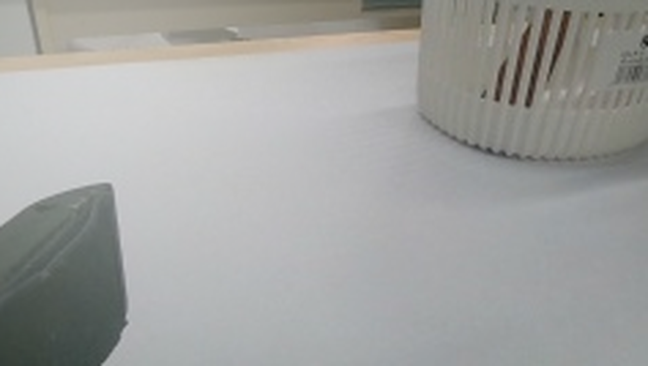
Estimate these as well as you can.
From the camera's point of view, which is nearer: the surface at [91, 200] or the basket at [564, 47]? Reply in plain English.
Looks like the surface at [91, 200].
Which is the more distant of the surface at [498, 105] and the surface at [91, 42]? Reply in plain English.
That's the surface at [91, 42].
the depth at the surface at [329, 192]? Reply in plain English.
Roughly 282 millimetres.
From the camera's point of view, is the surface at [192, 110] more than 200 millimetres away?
Yes.
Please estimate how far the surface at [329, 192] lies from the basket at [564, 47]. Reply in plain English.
About 132 millimetres, straight-line.
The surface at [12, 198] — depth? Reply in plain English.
The camera is 267 millimetres from the surface at [12, 198].
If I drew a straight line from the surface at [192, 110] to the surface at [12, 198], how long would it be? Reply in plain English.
Around 118 millimetres, point to point.
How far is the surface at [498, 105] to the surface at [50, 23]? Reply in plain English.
Best guess: 1286 millimetres.
